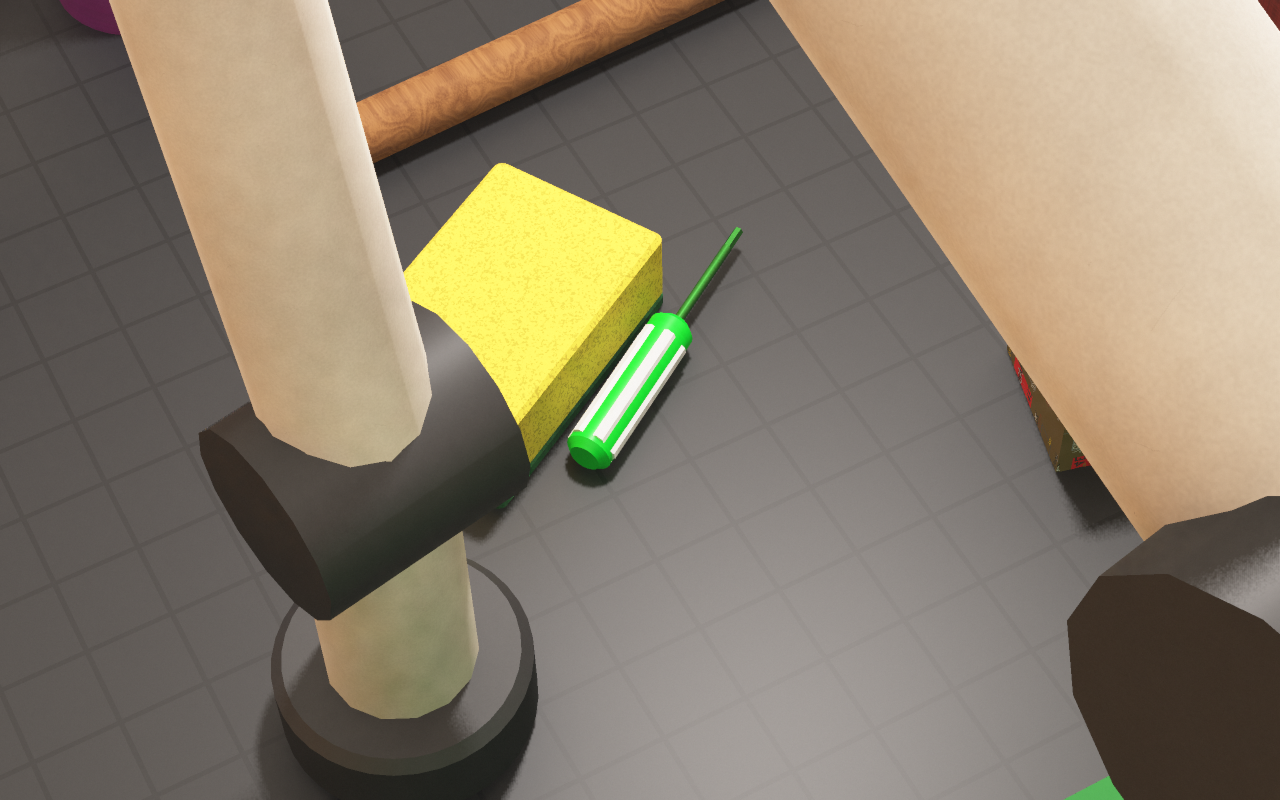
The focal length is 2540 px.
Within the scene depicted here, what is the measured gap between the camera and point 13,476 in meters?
0.935

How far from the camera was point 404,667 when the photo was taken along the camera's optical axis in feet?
2.644

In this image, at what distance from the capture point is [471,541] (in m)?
0.914

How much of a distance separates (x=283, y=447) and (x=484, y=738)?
0.156m

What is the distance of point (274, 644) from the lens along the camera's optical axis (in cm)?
85.5

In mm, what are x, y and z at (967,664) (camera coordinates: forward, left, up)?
(880, -113, -92)

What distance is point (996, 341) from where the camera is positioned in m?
0.962

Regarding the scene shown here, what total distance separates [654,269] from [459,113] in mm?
121

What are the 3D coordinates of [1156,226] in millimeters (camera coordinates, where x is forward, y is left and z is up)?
(307, -62, 21)

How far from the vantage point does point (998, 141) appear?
0.313 m

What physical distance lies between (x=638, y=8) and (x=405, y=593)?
351 mm

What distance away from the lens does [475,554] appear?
2.989 feet

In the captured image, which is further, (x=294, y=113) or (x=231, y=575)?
(x=231, y=575)

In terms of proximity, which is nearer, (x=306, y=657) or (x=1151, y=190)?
(x=1151, y=190)

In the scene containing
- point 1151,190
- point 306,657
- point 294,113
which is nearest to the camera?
point 1151,190

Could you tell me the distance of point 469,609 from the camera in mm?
820

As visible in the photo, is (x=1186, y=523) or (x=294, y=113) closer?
(x=1186, y=523)

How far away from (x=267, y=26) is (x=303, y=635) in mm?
291

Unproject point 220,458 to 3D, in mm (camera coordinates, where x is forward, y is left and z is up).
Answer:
(742, 122, -17)

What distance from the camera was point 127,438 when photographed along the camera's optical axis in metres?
0.944

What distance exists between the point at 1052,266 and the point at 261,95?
0.350m

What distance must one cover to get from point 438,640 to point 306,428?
0.387 ft

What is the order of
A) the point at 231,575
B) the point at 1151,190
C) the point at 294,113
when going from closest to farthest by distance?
the point at 1151,190 → the point at 294,113 → the point at 231,575
